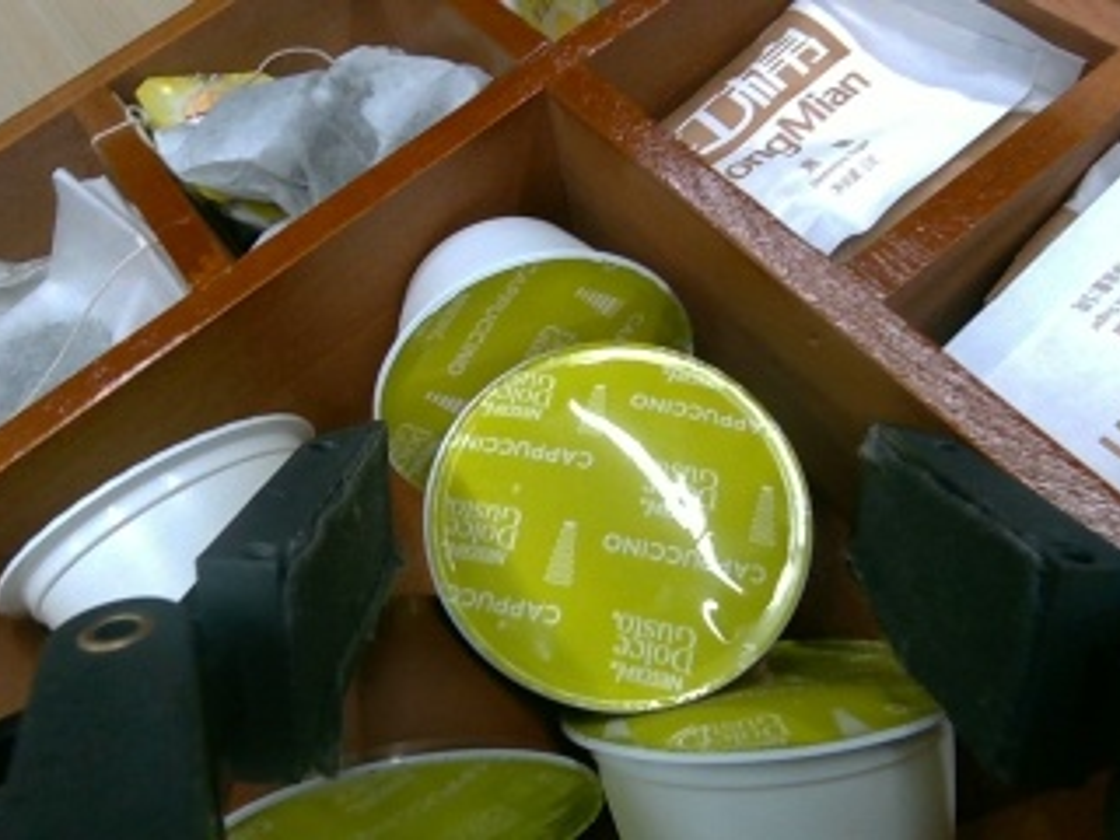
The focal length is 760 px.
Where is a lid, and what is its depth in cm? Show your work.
Location: (614, 509)
Edge pixels: (425, 528), (810, 528)
Size in pixels = 810 - 425 = 385 px
Actual size ≈ 5.2 cm
Depth = focal length × actual size / size in pixels = 760 × 5.2 / 385 = 10.3 cm
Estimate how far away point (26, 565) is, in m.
0.104
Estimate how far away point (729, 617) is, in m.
0.097
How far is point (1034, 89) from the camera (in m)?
0.120
